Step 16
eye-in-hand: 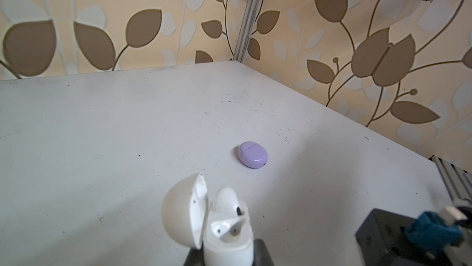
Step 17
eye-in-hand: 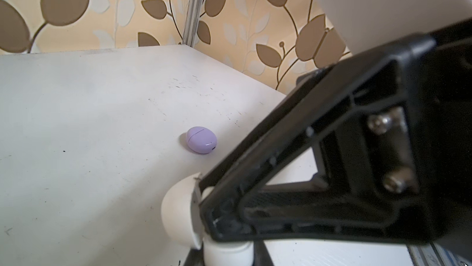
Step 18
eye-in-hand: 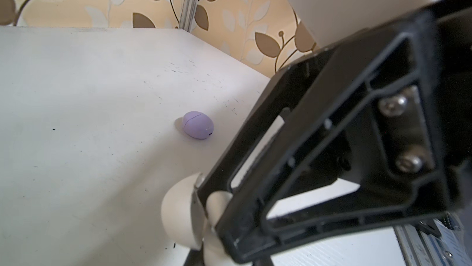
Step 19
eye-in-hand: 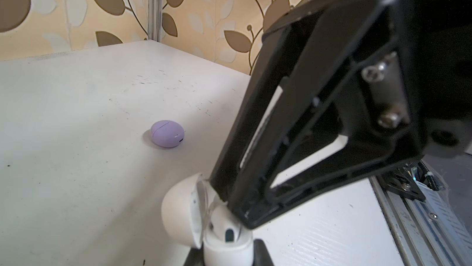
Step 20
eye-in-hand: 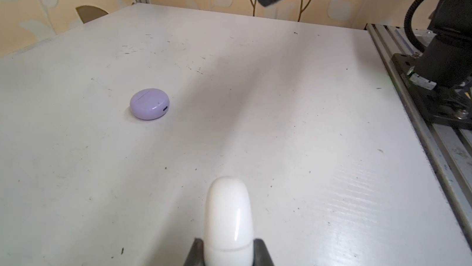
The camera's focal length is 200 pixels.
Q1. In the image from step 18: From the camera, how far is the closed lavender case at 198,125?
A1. about 29.2 cm

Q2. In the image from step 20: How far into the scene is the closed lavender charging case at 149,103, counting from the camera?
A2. about 25.1 cm

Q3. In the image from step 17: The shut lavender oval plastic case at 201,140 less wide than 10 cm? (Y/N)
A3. Y

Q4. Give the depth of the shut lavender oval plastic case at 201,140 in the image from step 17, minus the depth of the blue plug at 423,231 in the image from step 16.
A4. 18.6 cm

